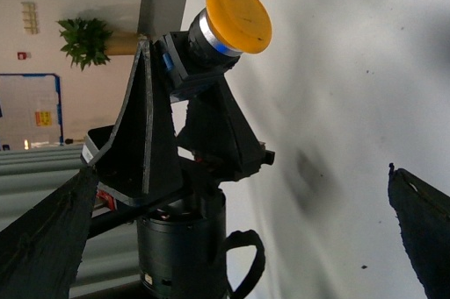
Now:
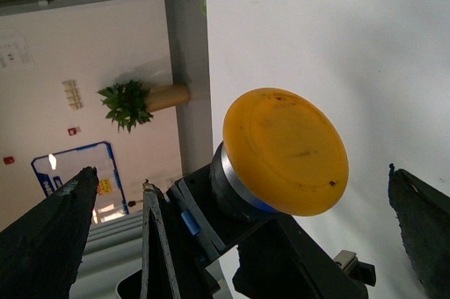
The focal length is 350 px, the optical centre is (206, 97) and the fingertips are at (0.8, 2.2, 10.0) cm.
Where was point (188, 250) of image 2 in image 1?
[162, 78]
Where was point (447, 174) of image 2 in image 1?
[335, 90]
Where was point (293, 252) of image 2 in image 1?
[225, 109]
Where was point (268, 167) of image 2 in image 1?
[227, 17]
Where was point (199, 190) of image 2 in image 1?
[177, 43]
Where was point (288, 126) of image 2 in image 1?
[243, 4]
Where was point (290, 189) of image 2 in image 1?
[236, 31]
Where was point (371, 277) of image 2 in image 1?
[270, 158]
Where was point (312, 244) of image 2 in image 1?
[238, 109]
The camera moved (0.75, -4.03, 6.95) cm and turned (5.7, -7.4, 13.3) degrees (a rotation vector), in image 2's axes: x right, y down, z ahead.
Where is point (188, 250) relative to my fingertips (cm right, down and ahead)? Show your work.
Same point in image 1: (162, 78)
Lens distortion: small
Corrected for the turn = (162, 78) rotated by (-5.7, 7.4, -13.3) degrees = (208, 118)
Parallax in y = 118 - 250 = -132 px
Pixels from centre = 118 - 97 = 21 px
Depth = (focal length * move down - pixels from centre * move ahead) / parallax = (350 * (-4.03) - 21 * 6.95) / (-132) = (-1410.5 - 145.95) / (-132) = -1556.45 / (-132) = 11.8 cm
Right of the camera = (x - centre x) * depth / focal length = (188 - 206) * 11.8 / 350 = -0.6 cm
Down from the camera = (y - centre y) * depth / focal length = (250 - 97) * 11.8 / 350 = 5.2 cm
From the fingertips = (right, down, depth) - fingertips = (-0.6, 5.2, 11.8) - (0.8, 2.2, 10.0) = (-1.4, 3.0, 1.8) cm
If I closed now, would that point be between the fingertips? no
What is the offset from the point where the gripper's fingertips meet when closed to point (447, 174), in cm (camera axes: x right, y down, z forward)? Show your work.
Same point in image 1: (335, 90)
Lens distortion: small
Corrected for the turn = (335, 90) rotated by (-5.7, 7.4, -13.3) degrees = (387, 89)
Parallax in y = 89 - 174 = -85 px
Pixels from centre = 89 - 97 = -8 px
Depth = (focal length * move down - pixels from centre * move ahead) / parallax = (350 * (-4.03) - (-8) * 6.95) / (-85) = (-1410.5 - (-55.6)) / (-85) = -1354.9 / (-85) = 15.9 cm
Right of the camera ≈ 11.1 cm
Down from the camera ≈ 3.6 cm
From the fingertips = (right, down, depth) - fingertips = (11.1, 3.6, 15.9) - (0.8, 2.2, 10.0) = (10.3, 1.4, 5.9) cm
If I closed now, would that point be between the fingertips? no
